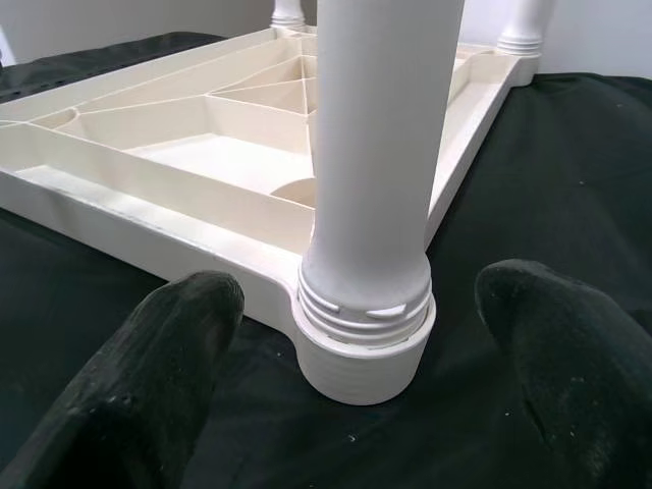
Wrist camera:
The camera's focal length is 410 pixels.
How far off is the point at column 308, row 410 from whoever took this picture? around 13.2 cm
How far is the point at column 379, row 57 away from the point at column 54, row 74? around 47.0 cm
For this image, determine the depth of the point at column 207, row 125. around 32.6 cm
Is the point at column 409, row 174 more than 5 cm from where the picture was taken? yes
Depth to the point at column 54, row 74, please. around 43.1 cm
